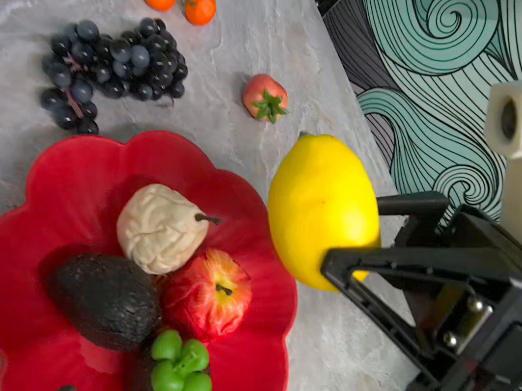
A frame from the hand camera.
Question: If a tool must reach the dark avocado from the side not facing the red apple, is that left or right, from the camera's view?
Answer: left

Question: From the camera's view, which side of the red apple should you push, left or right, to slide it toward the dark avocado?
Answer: right

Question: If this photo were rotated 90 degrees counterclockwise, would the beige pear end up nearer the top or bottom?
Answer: bottom

